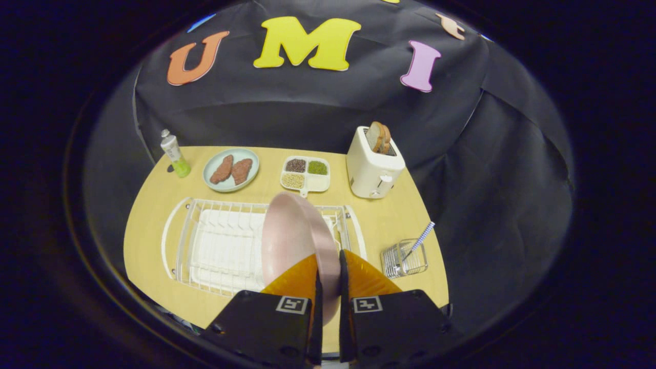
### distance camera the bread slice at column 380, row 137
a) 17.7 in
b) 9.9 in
a

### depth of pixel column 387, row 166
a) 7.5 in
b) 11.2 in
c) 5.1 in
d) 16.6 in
d

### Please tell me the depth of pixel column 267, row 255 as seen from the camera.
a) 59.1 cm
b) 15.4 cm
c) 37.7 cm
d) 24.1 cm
d

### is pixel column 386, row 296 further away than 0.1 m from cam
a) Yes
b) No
b

